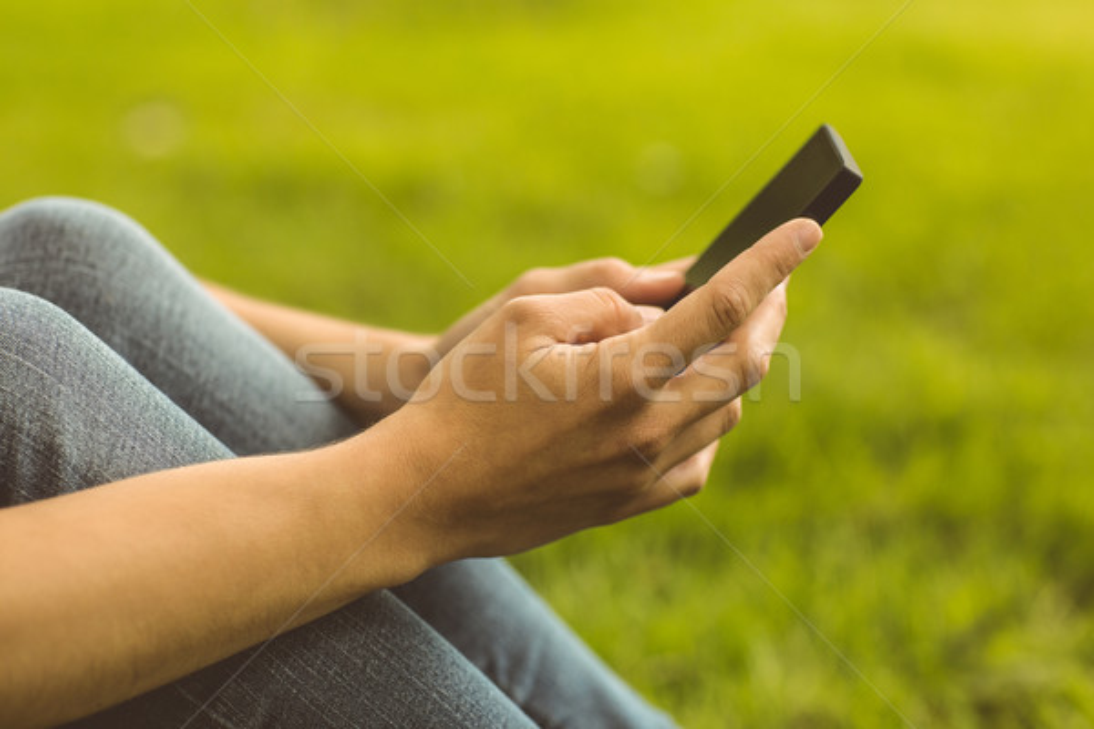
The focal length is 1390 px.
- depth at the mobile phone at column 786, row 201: 0.525 m
